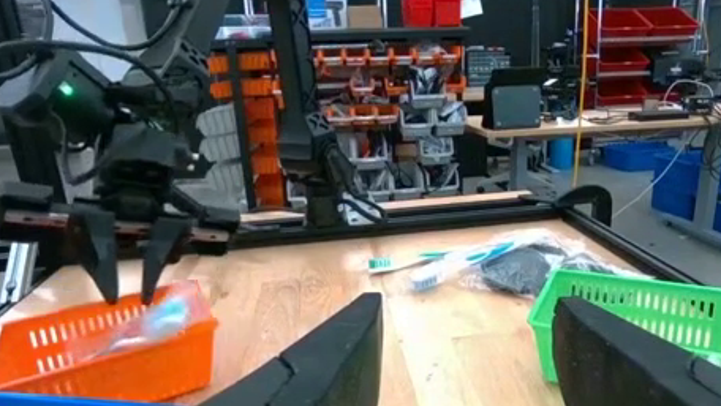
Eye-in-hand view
Query: Figure out whether the surface at (114, 177) or the surface at (532, 86) is nearer the camera.
A: the surface at (532, 86) B: the surface at (114, 177)
Result: B
Query: What's the camera's distance to the surface at (230, 338)?
A: 50.1 centimetres B: 28.2 centimetres C: 89.0 centimetres D: 158.0 centimetres
Result: A
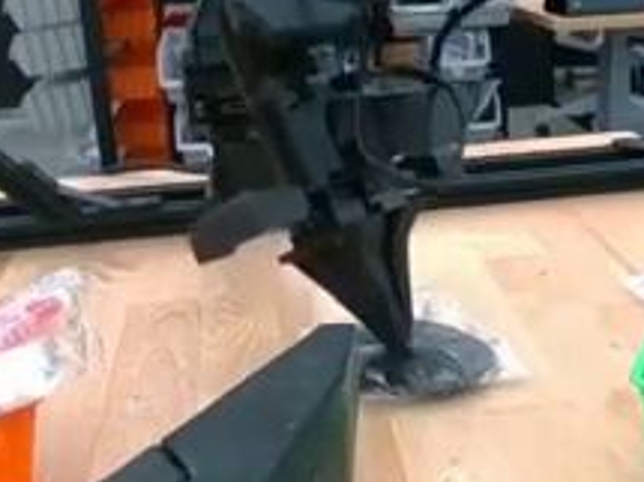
Query: Figure out whether the surface at (396, 435) or the surface at (223, 327) is nearer the camera.
A: the surface at (223, 327) B: the surface at (396, 435)
Result: B
Query: What's the camera's distance to the surface at (262, 309)?
A: 121.7 centimetres B: 61.3 centimetres
Result: B
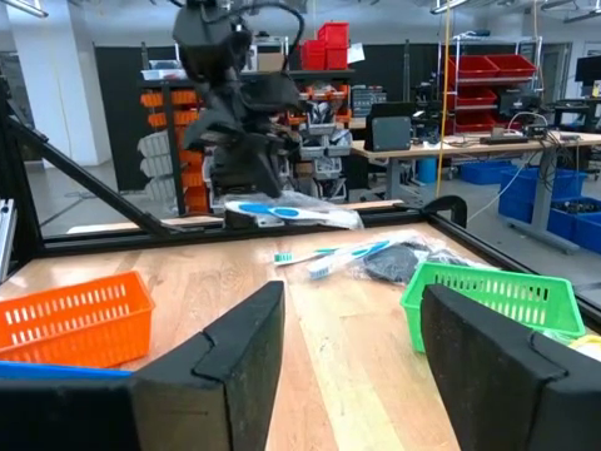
Query: Figure out whether the surface at (80, 34) or the surface at (539, 290) is nearer the camera.
A: the surface at (539, 290) B: the surface at (80, 34)
Result: A
Query: What's the camera's distance to the surface at (38, 152)?
A: 115.7 centimetres B: 66.5 centimetres
Result: B
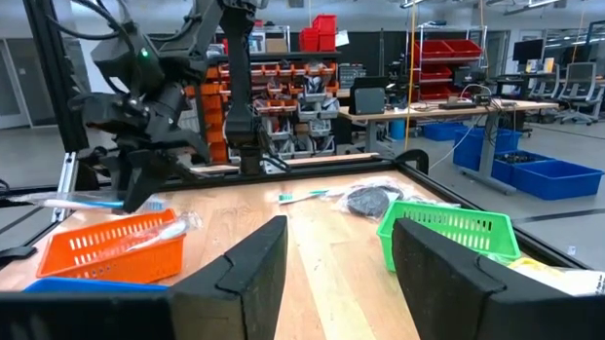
Query: Figure out whether the surface at (305, 226) or the surface at (503, 216) is nearer the camera.
A: the surface at (305, 226) B: the surface at (503, 216)
Result: B
Query: What's the camera's distance to the surface at (153, 253)?
A: 184.1 centimetres B: 84.2 centimetres C: 38.5 centimetres D: 402.3 centimetres
Result: C
